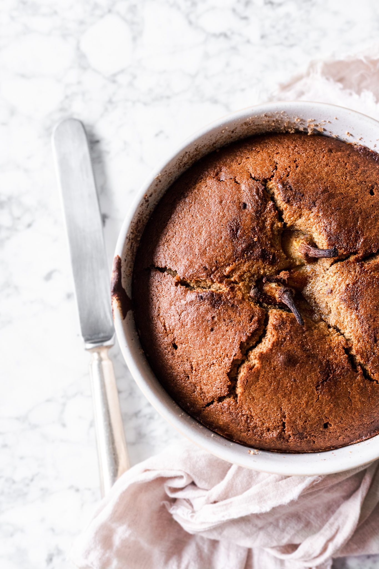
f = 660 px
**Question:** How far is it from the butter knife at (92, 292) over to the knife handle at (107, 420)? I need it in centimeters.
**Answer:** Approx. 8.1 cm.

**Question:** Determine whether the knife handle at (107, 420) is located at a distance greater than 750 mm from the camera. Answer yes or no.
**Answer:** No.

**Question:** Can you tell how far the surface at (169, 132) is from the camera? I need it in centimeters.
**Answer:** Approx. 43.5 cm.

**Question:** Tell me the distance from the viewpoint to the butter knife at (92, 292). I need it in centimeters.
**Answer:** Approx. 41.8 cm.

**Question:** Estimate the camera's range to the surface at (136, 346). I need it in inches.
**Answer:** Approx. 14.2 in.

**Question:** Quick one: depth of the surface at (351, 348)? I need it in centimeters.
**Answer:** Approx. 33.7 cm.

